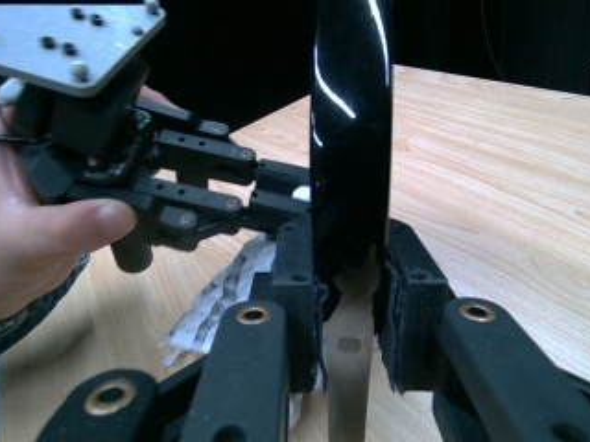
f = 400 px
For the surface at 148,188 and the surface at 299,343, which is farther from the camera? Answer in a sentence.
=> That would be the surface at 148,188.
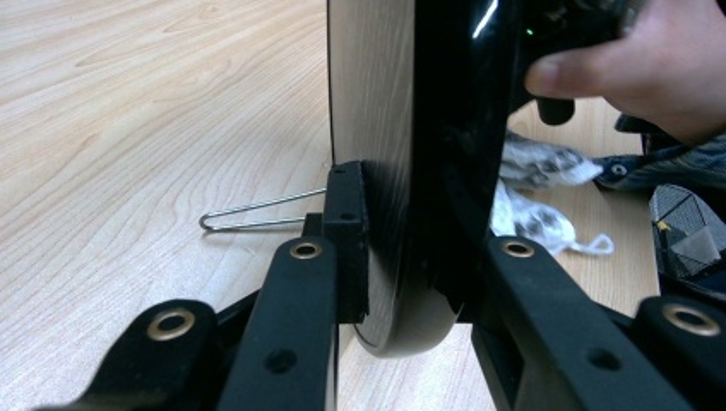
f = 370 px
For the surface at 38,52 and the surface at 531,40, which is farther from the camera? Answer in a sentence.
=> That would be the surface at 38,52.
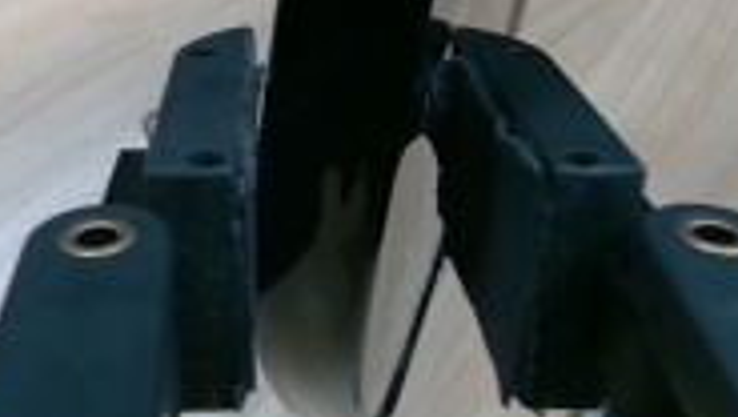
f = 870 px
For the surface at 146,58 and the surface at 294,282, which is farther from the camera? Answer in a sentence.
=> That would be the surface at 146,58.
